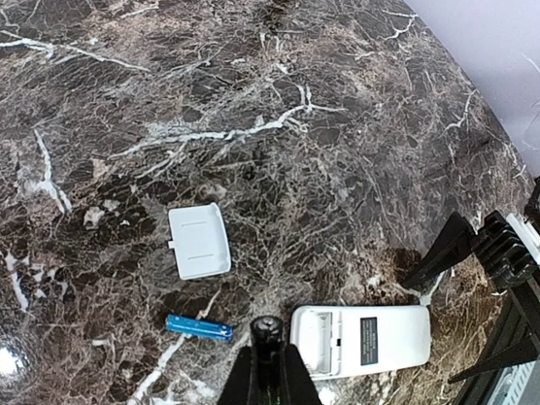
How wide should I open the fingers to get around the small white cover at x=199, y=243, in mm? Something like 40 millimetres.
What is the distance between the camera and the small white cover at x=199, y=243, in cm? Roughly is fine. It's about 22 centimetres away.
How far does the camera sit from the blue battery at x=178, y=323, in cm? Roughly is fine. Roughly 19 centimetres.
